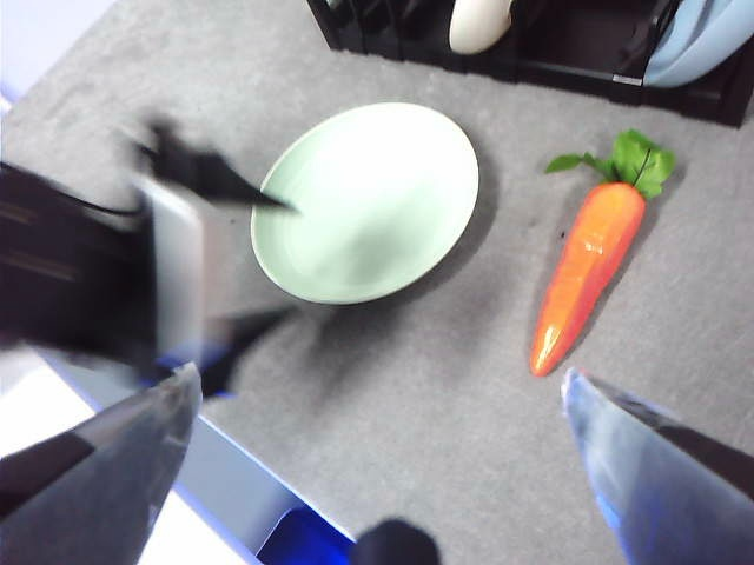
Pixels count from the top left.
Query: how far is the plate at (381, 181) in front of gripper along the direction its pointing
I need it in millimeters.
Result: 358mm
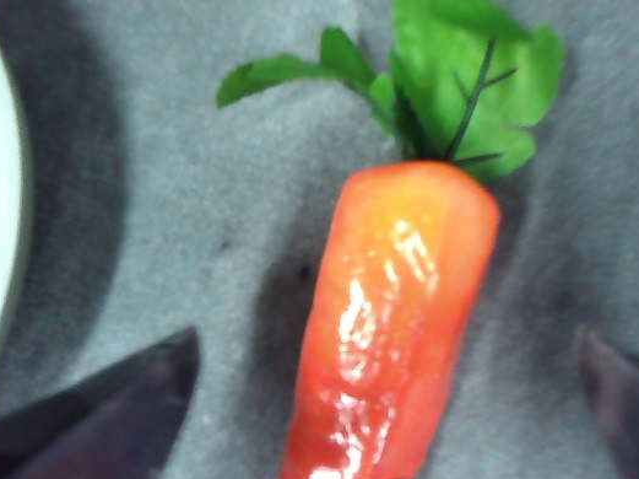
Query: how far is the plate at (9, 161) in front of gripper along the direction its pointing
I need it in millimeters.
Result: 24mm
